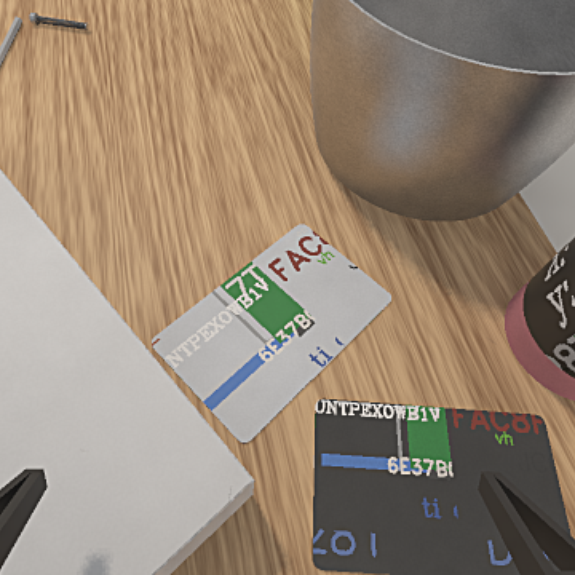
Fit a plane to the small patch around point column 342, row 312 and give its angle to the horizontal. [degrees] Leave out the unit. 0
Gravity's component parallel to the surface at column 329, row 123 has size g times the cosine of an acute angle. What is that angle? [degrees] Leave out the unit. 9
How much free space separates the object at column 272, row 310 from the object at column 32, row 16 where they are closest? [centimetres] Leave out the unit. 18
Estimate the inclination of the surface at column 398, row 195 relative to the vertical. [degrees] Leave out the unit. 12
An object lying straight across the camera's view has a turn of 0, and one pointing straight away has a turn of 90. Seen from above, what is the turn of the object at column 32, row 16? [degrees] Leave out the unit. 7
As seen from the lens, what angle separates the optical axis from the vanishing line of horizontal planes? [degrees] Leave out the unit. 60
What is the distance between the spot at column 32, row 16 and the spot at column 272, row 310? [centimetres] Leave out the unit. 23
